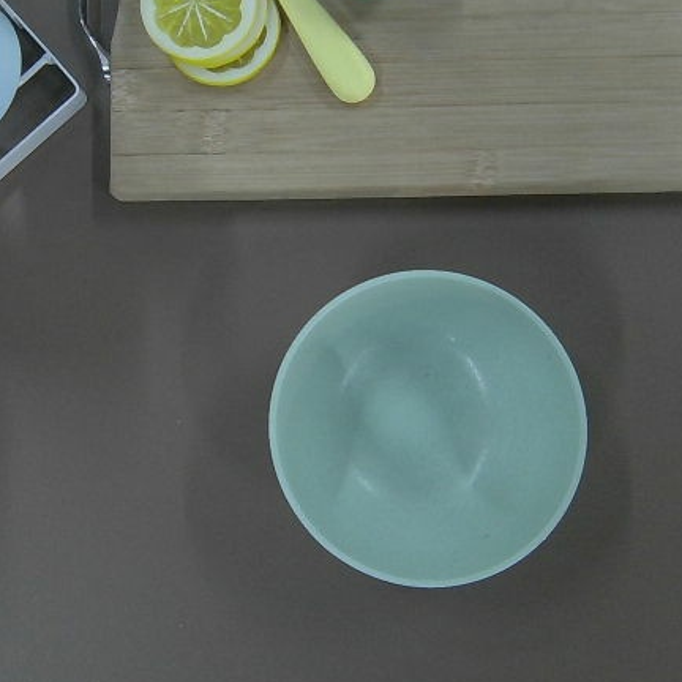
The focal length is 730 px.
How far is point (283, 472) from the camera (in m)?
0.324
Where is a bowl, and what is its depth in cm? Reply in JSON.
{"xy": [428, 419], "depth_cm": 37.3}
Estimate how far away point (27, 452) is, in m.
0.386
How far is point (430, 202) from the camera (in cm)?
38.1
